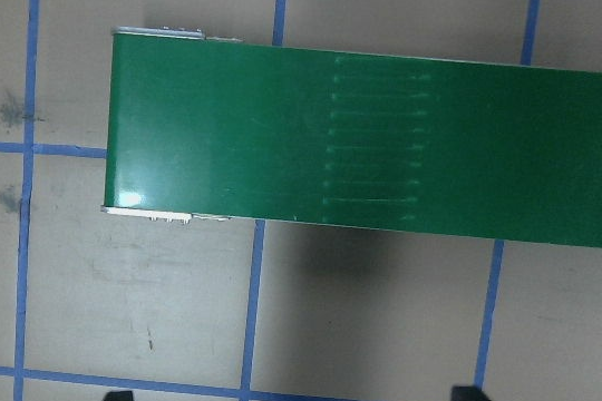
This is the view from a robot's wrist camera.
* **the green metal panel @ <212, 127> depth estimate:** 44.3 centimetres
